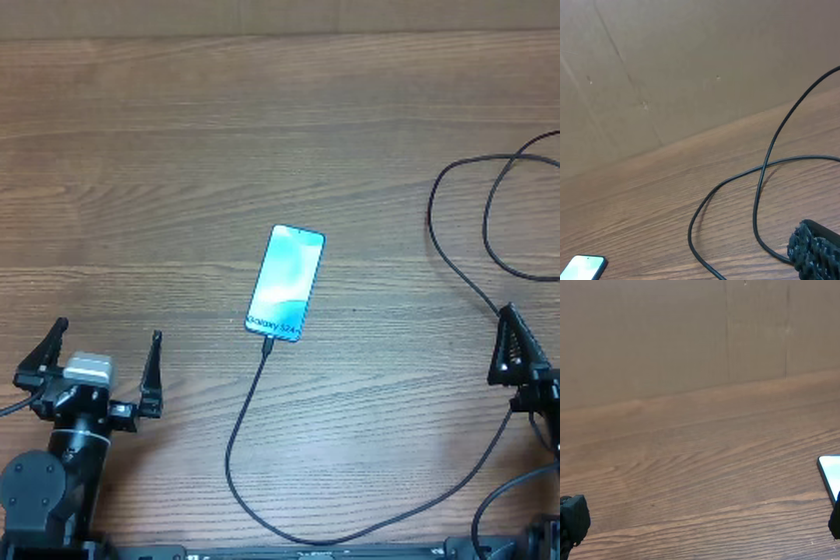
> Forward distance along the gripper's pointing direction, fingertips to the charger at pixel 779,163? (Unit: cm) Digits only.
28.6
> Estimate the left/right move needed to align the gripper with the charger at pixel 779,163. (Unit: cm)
16.8 right
